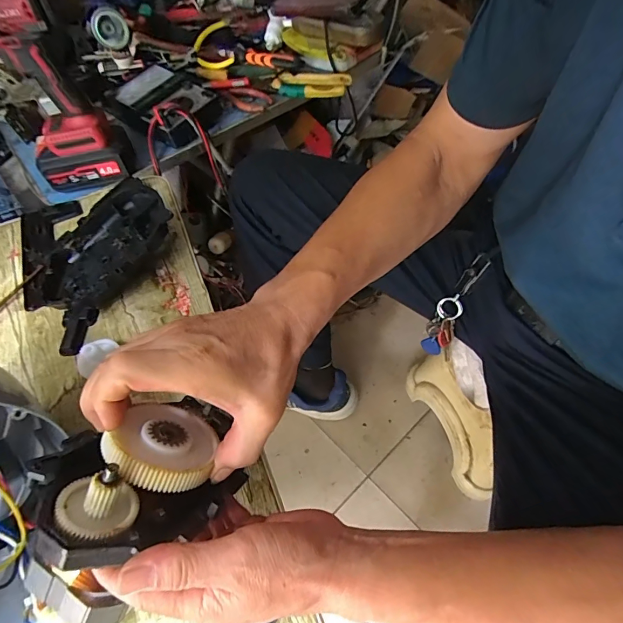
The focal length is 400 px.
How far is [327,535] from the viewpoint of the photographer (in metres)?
0.254

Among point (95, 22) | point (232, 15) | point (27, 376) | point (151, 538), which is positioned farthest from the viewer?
point (232, 15)

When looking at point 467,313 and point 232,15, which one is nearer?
point 467,313

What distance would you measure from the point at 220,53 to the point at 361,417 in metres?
0.766

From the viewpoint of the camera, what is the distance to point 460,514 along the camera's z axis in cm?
74.0

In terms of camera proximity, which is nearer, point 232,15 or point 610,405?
point 610,405

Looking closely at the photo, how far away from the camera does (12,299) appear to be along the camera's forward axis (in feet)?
1.666

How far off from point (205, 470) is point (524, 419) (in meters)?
0.358

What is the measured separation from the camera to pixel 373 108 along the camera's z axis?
107.5cm

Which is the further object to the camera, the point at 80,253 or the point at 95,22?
the point at 95,22

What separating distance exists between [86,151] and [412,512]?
0.819 metres

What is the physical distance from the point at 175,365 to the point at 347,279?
152 mm

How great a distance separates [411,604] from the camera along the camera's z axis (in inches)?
8.90

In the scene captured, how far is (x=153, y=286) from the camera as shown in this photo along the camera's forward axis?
49.7 cm

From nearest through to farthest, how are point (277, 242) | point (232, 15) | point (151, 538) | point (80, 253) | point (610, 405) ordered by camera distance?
point (151, 538), point (610, 405), point (80, 253), point (277, 242), point (232, 15)

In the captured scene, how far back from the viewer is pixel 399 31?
4.007ft

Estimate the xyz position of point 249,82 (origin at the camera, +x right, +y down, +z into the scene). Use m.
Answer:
(-0.112, -0.415, 0.742)

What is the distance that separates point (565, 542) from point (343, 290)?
0.229m

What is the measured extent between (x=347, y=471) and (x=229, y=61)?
81.0cm

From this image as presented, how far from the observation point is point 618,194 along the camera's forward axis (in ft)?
0.858

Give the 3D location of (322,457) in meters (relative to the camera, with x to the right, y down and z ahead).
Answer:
(0.024, 0.303, 0.814)

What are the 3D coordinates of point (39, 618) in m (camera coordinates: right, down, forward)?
(-0.179, 0.202, 0.258)

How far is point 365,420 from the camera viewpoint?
0.858m
